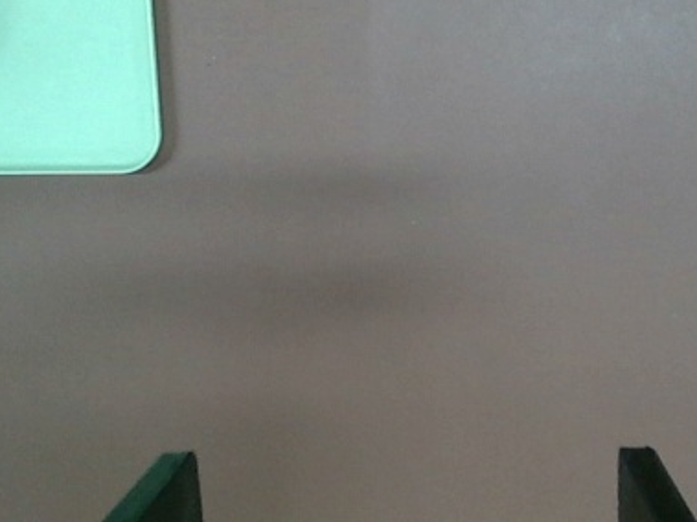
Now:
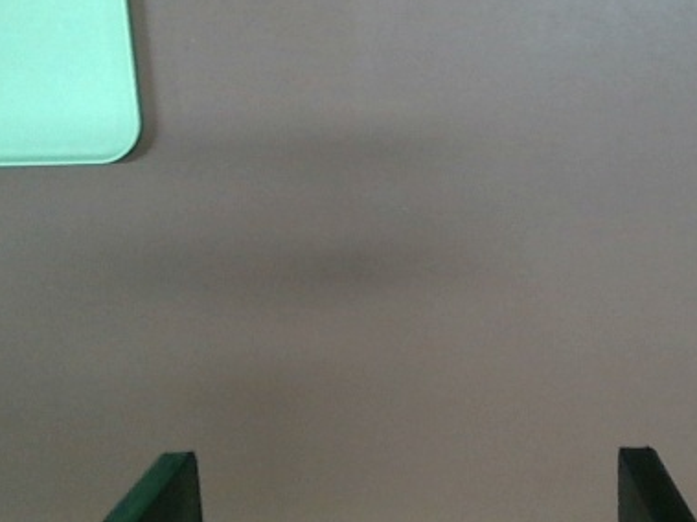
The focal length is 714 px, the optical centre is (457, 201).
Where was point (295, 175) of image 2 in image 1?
[307, 189]
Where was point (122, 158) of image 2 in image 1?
[141, 169]
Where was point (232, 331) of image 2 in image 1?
[241, 341]
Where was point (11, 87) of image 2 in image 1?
[36, 100]
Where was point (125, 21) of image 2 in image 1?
[149, 38]
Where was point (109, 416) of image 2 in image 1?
[116, 424]
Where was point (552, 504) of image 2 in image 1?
[552, 517]
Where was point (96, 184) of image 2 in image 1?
[114, 195]
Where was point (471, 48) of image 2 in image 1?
[480, 70]
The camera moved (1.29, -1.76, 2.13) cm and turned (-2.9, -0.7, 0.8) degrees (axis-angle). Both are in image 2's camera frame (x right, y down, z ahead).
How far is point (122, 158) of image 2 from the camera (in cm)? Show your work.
In image 1: (141, 169)
Lens distortion: small
Corrected for the turn = (141, 169) rotated by (2.9, 0.7, -0.8) degrees = (150, 137)
Parallax in x = 150 - 122 = 28 px
Pixels from centre = 150 - 457 = -307 px
Depth = (focal length × move right - pixels from centre × move ahead) / parallax = (714 × 1.29 - (-307) × 2.13) / 28 = (921.06 - (-653.91)) / 28 = 1574.97 / 28 = 56.2 cm
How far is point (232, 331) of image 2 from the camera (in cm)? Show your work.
In image 1: (241, 341)
Lens distortion: small
Corrected for the turn = (241, 341) rotated by (2.9, 0.7, -0.8) degrees = (254, 306)
Parallax in y = 306 - 331 = -25 px
Pixels from centre = 306 - 201 = 105 px
Depth = (focal length × move down - pixels from centre × move ahead) / parallax = (714 × (-1.76) - 105 × 2.13) / (-25) = (-1256.64 - 223.65) / (-25) = -1480.29 / (-25) = 59.2 cm
